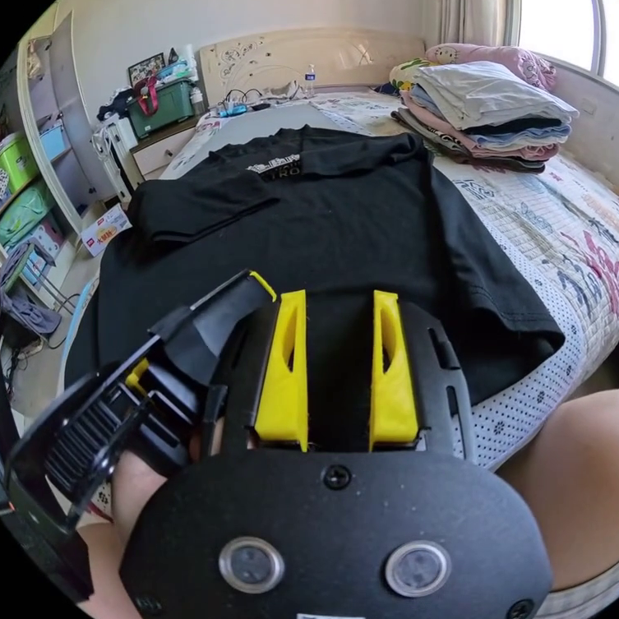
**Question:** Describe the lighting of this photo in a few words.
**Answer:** Bright daylight from a window

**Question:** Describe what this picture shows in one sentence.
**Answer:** A black gripper with yellow fingertips is held in front of a black shirt spread out on a bed, with a stack of folded clothes beside it in a bedroom.

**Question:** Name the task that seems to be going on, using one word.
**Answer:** Folding

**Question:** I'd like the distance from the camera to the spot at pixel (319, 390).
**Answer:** 14.8 cm.

